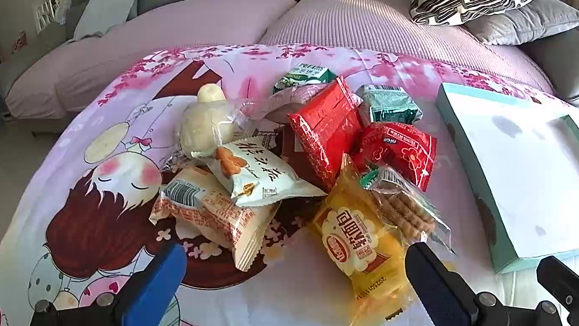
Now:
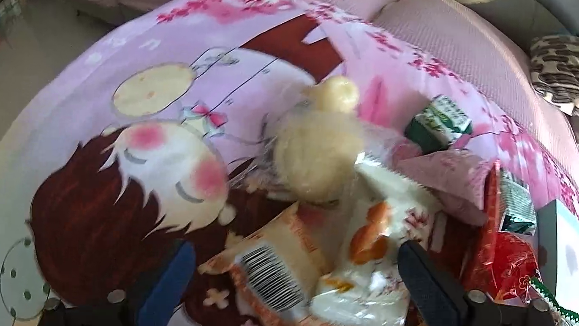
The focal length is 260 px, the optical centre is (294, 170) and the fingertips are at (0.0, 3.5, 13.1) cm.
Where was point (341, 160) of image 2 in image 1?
[209, 125]
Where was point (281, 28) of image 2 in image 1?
[178, 76]
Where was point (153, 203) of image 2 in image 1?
[119, 198]
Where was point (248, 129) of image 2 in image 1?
[165, 140]
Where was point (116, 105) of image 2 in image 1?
[87, 159]
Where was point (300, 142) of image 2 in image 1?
[186, 127]
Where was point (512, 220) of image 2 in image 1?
[384, 113]
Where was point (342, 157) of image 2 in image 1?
[209, 123]
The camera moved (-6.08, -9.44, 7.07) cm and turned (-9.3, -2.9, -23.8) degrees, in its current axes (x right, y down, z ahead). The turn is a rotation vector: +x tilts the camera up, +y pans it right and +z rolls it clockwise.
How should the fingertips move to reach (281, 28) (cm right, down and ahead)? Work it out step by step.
Match in image 1: (178, 76)
Lens distortion: too large to triangulate
Depth by eye ≈ 24.3 cm
Right of the camera ≈ -1.3 cm
Down from the camera ≈ -14.8 cm
Offset = (right, down, depth) - fingertips = (-1.3, -14.8, 24.3) - (0.0, 3.5, 13.1) = (-1.3, -18.3, 11.2) cm
Would closing now pinch that exact spot? no
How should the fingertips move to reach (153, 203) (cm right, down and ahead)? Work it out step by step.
Match in image 1: (119, 198)
Lens distortion: too large to triangulate
Depth by eye ≈ 14.2 cm
Right of the camera ≈ -8.6 cm
Down from the camera ≈ 2.0 cm
Offset = (right, down, depth) - fingertips = (-8.6, 2.0, 14.2) - (0.0, 3.5, 13.1) = (-8.6, -1.5, 1.1) cm
Would closing now pinch that exact spot? no
